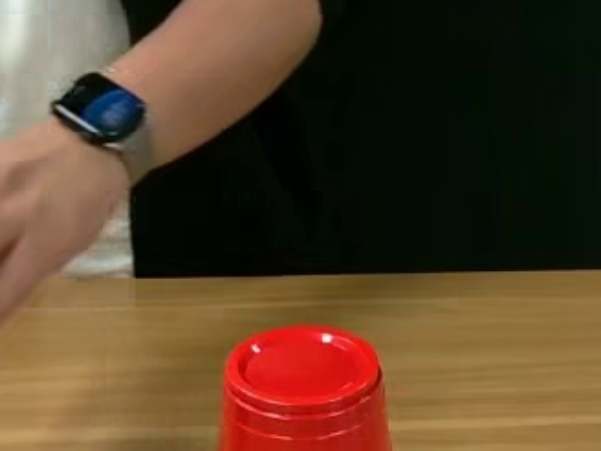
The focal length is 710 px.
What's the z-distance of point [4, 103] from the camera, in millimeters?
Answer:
Estimated at 606 millimeters.
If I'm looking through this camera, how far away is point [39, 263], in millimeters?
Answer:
Close to 329 millimeters.
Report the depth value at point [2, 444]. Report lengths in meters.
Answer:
Looks like 0.420 meters.
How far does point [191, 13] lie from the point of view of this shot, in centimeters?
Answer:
It's roughly 44.7 centimeters from the lens.
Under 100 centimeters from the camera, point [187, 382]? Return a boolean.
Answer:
True
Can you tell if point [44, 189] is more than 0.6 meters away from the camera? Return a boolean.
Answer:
False
